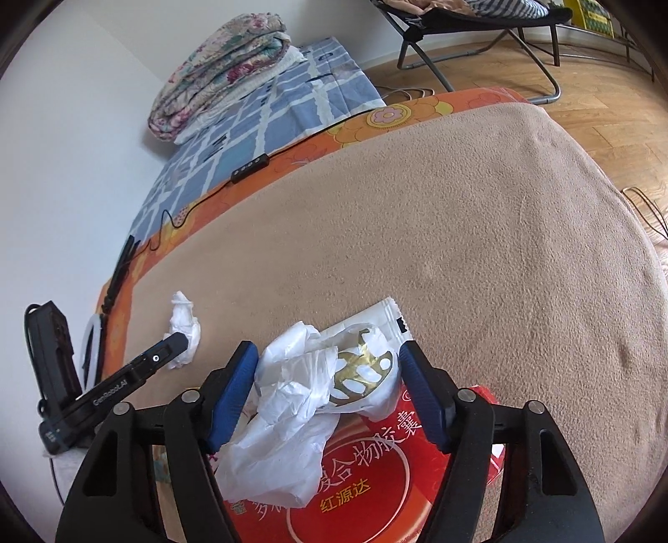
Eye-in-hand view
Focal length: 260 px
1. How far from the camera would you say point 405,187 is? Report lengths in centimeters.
Around 20.0cm
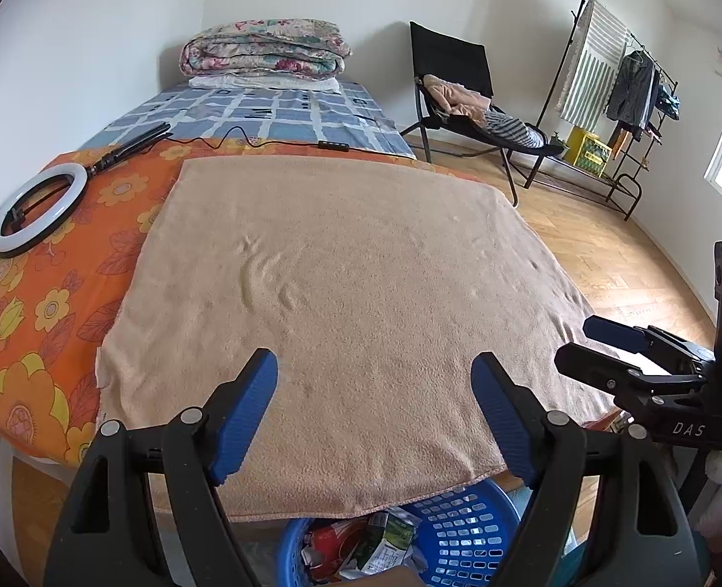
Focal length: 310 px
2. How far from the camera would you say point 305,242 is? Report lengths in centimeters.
Around 37.1cm
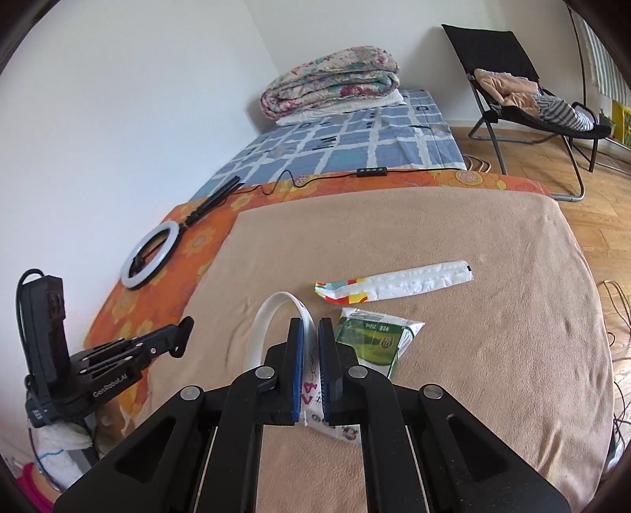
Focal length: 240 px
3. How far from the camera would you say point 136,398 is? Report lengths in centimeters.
Around 29.7cm
